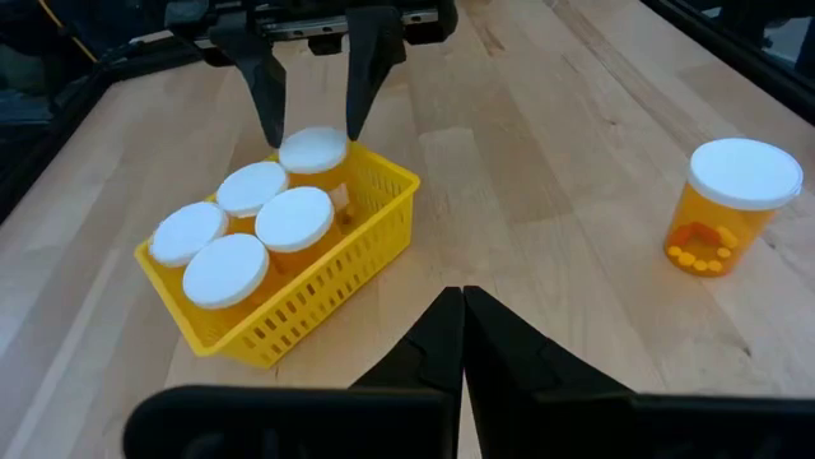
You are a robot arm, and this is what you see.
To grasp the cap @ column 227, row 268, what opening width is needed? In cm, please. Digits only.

4.3

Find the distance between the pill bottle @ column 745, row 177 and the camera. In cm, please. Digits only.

19.2

